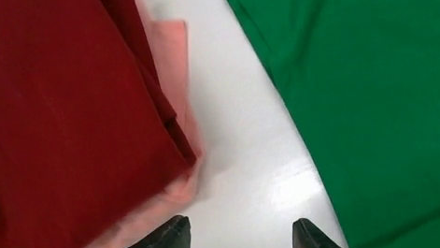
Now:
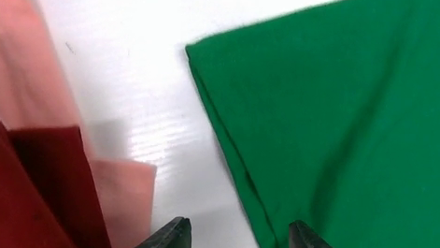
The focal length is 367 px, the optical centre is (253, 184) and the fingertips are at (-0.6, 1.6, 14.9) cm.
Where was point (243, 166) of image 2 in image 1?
[238, 2]
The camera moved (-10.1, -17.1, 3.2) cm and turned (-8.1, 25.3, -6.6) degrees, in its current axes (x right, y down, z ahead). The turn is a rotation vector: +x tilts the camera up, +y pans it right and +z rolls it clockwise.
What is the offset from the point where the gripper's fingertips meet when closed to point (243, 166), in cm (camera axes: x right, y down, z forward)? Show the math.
In image 1: (238, 2)
Lens distortion: small
Corrected for the turn = (238, 2) rotated by (8.1, -25.3, 6.6) degrees = (82, -107)
Disparity in y = -107 − 166 = -273 px
Pixels from centre = -107 − 184 = -291 px
Depth = (focal length × move down − pixels from centre × move ahead) / disparity = (367 × (-17.1) − (-291) × 3.2) / (-273) = (-6275.7 − (-931.2)) / (-273) = -5344.5 / (-273) = 19.6 cm
Right of the camera = (x − centre x) × depth / focal length = (243 − 253) × 19.6 / 367 = -0.5 cm
Down from the camera = (y − centre y) × depth / focal length = (166 − 184) × 19.6 / 367 = -1.0 cm
From the fingertips = (right, down, depth) − fingertips = (-0.5, -1.0, 19.6) − (-0.6, 1.6, 14.9) = (0.1, -2.6, 4.7) cm
Between the fingers? no
